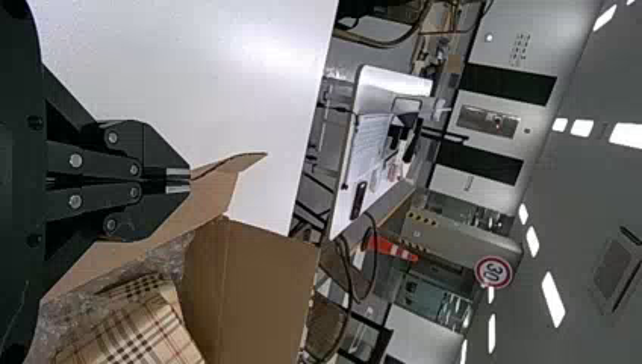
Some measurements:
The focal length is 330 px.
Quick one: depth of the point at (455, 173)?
933.5 cm
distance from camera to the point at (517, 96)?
837.6 cm
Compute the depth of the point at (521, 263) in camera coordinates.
680.7 cm
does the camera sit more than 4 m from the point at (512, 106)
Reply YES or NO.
YES
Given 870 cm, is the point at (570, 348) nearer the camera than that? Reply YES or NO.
YES
